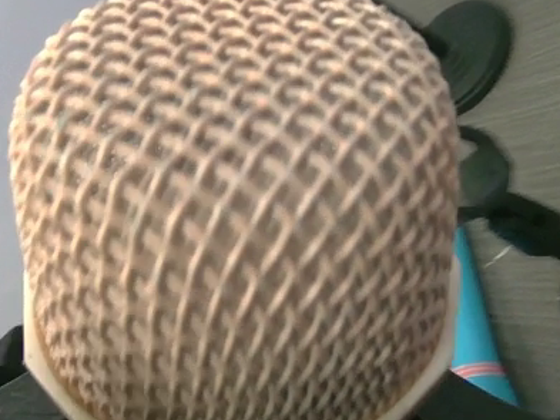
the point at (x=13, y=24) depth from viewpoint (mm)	761
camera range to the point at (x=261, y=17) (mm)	68
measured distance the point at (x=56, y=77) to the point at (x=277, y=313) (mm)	34
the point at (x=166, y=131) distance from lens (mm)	60
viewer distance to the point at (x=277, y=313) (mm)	62
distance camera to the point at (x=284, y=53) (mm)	65
